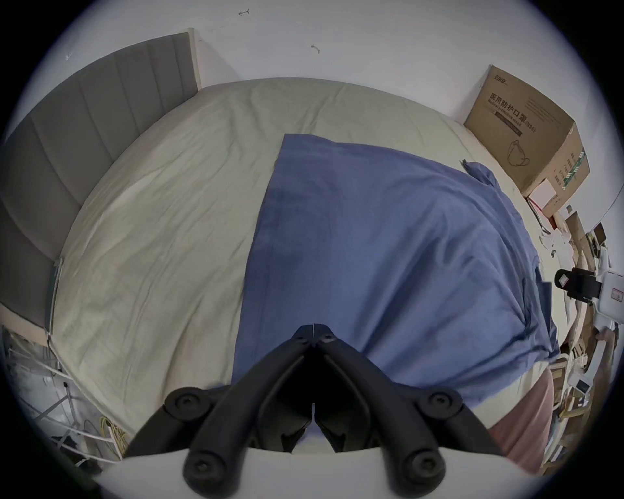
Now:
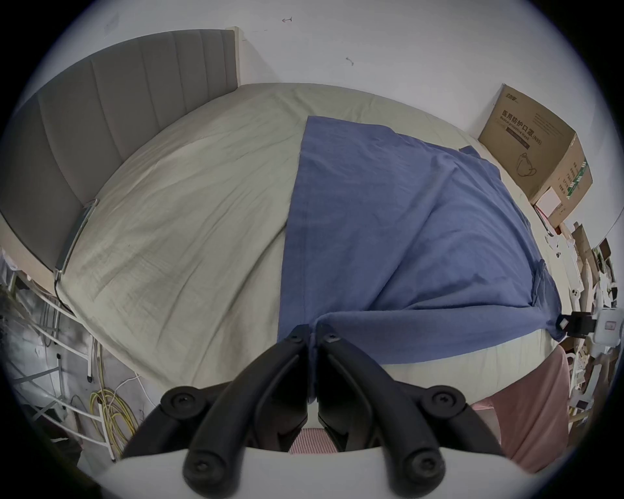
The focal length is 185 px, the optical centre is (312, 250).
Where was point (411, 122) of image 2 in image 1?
[384, 114]
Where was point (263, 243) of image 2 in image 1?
[178, 332]
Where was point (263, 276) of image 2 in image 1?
[181, 368]
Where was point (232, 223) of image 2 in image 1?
[153, 306]
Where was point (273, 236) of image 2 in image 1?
[186, 324]
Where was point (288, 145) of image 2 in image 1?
[214, 181]
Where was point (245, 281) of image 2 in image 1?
[169, 371]
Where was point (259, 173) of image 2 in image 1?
[178, 233]
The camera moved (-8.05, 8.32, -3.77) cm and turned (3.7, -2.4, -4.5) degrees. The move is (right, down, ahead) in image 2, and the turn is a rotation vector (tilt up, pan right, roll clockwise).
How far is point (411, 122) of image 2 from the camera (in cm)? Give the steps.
Same point in image 1: (384, 114)
Lens distortion: too large to triangulate
Depth by eye ≈ 47.2 cm
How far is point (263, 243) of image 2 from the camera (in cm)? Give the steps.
Same point in image 1: (178, 332)
Lens distortion: too large to triangulate
Depth by eye ≈ 17.2 cm
